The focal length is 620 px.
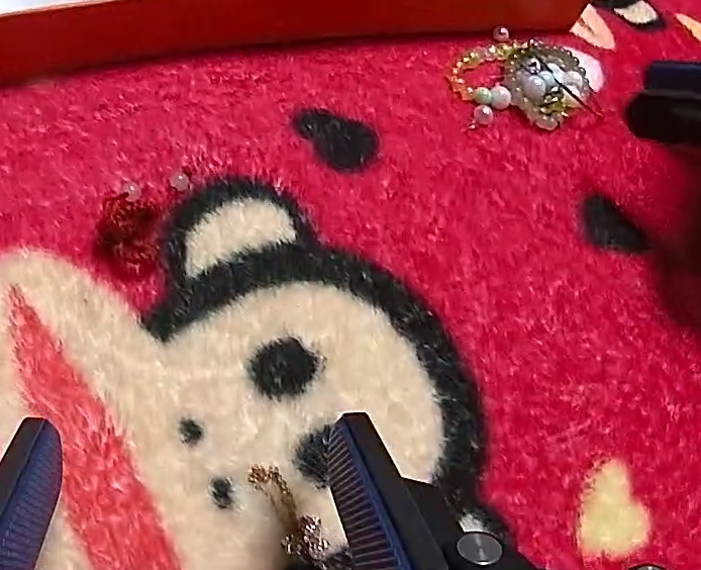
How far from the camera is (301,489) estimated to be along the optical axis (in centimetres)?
15.0

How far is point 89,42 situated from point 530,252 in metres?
0.17

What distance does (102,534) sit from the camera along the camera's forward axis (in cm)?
13.0

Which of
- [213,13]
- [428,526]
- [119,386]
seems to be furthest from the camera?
[213,13]

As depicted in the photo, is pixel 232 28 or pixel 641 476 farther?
pixel 232 28

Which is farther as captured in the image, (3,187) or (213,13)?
(213,13)

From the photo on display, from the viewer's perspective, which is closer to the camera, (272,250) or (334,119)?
(272,250)

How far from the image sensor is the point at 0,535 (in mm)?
75

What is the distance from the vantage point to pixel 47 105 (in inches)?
7.37

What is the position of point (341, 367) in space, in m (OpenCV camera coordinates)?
(-0.002, 0.023, 0.170)

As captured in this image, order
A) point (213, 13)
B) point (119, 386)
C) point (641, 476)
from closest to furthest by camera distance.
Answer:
1. point (119, 386)
2. point (641, 476)
3. point (213, 13)

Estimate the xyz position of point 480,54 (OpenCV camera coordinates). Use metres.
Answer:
(0.063, -0.103, 0.267)

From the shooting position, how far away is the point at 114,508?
0.13 meters

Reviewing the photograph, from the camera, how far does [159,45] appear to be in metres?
0.21

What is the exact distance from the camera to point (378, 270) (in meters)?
0.19

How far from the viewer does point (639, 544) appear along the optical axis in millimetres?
169

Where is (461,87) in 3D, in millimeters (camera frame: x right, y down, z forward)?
(50, -82, 252)

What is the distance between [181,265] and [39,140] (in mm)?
66

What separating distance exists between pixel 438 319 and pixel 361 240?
0.113 ft

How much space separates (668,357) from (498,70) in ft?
0.47

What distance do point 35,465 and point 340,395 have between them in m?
0.09

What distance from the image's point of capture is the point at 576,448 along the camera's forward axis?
179 mm

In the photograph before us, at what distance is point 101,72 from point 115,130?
3.1cm
